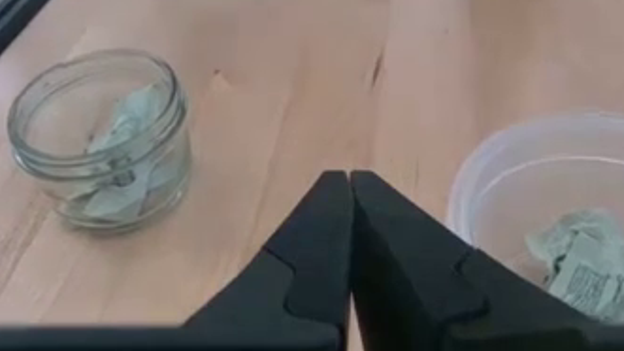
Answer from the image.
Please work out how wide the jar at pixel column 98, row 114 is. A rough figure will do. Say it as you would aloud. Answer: Six centimetres
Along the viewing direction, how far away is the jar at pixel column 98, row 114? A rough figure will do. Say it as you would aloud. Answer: Twenty-seven centimetres
